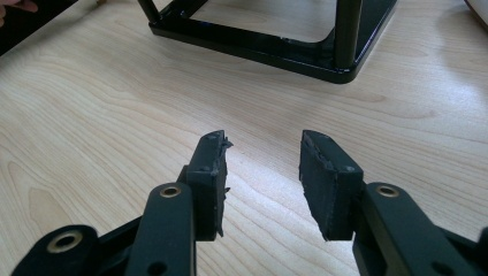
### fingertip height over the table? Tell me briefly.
The fingertips are 7 centimetres off the table.

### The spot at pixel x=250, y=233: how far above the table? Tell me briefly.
Measured up from the table, the spot at pixel x=250, y=233 is at 0 centimetres.

